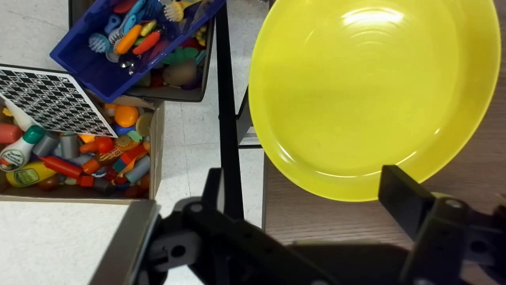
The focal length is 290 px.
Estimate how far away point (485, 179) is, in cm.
25.6
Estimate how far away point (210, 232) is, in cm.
9.5
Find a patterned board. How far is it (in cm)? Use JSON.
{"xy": [46, 92], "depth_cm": 58.4}
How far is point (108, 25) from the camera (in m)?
0.594
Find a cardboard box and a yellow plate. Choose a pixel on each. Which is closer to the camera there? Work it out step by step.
Cardboard box: pixel (67, 193), depth ~ 77.7 cm
Yellow plate: pixel (374, 70), depth ~ 20.9 cm
Comparison: 20.9 < 77.7
Answer: yellow plate
